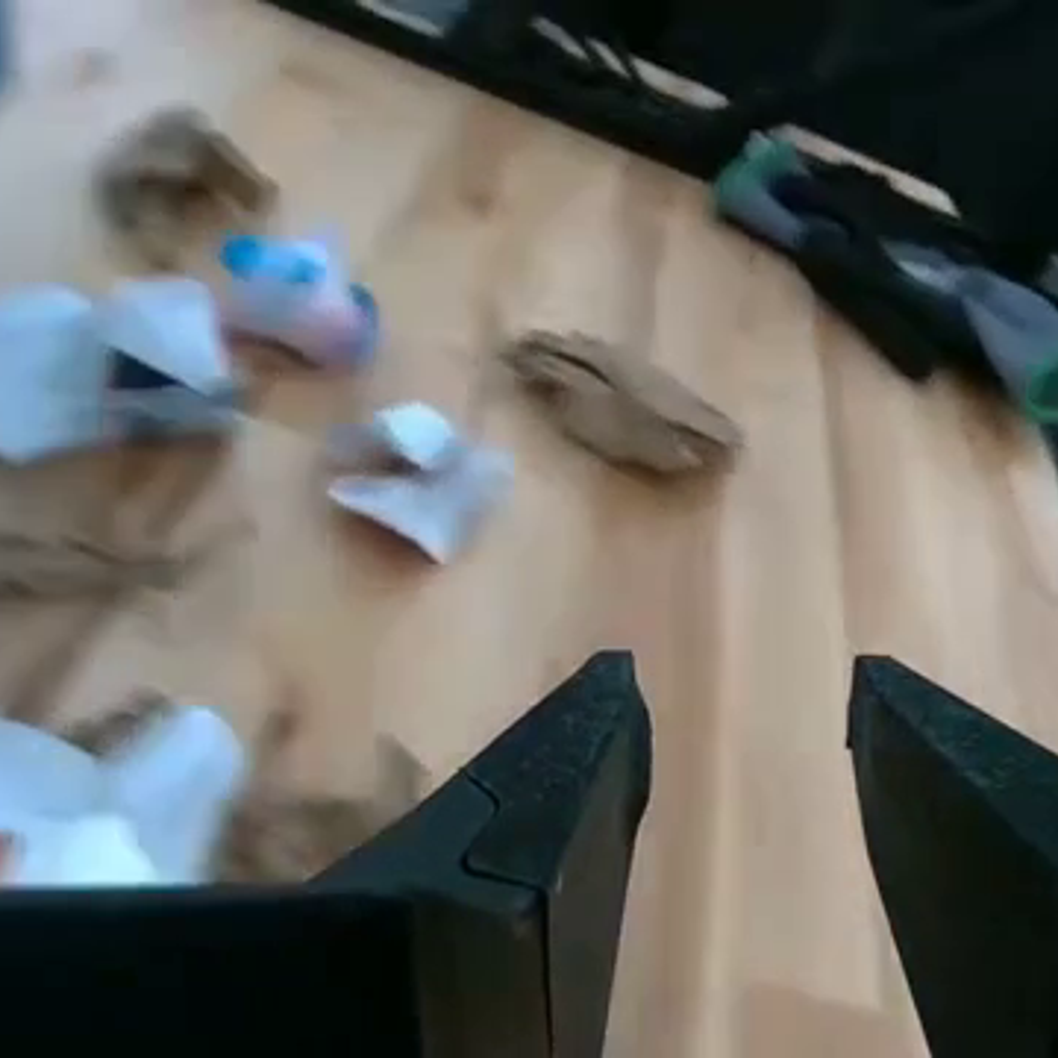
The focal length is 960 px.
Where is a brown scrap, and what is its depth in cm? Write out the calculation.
Location: (618, 401)
Endpoints: (588, 448), (645, 363)
Size in pixels = sqrt((645 - 588)**2 + (448 - 363)**2) = 102 px
Physical size ~ 4.1 cm
Distance = focal length * physical size / size in pixels = 960 * 4.1 / 102 = 38.6 cm
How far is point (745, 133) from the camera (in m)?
0.607
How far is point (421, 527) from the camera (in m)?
0.294
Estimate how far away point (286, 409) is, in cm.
32.8
